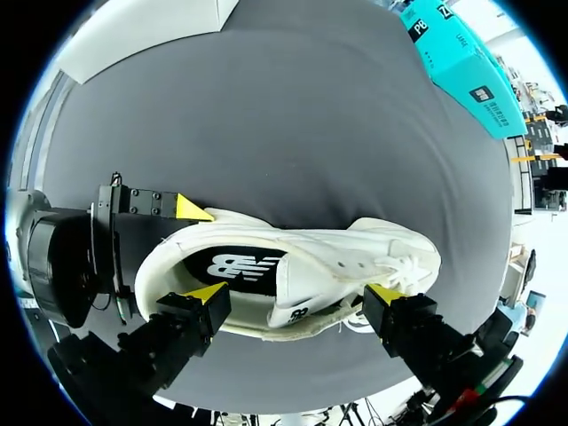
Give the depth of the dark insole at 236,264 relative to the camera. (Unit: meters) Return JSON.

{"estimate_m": 0.141}

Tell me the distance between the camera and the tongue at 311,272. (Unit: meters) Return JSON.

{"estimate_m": 0.099}

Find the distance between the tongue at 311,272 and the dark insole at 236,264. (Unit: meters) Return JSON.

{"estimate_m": 0.071}

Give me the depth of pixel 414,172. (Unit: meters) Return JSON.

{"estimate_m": 0.220}

